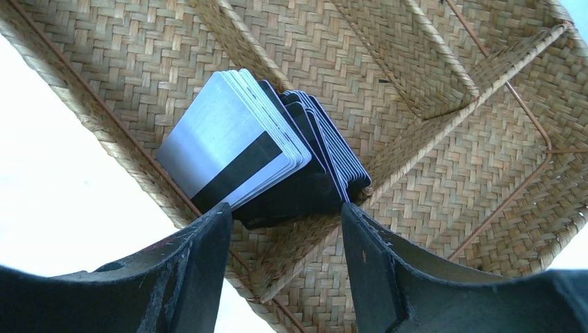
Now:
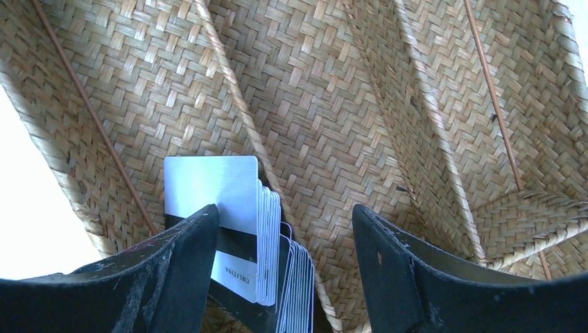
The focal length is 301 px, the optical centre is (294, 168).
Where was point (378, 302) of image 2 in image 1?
on the gripper
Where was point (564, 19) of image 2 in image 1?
out of view
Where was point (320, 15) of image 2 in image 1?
out of view
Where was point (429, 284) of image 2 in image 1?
on the gripper
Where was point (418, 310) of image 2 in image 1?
on the gripper
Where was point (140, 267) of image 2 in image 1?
on the gripper
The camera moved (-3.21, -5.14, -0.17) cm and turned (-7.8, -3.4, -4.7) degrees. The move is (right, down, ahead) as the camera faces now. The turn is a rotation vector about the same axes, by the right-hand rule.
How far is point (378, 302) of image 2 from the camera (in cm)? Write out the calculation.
Same point in image 1: it moves with the camera, so can't triangulate
Estimated depth ≈ 10.5 cm
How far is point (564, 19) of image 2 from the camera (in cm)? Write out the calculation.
Same point in image 1: out of view, so can't triangulate
Estimated depth ≈ 17.0 cm
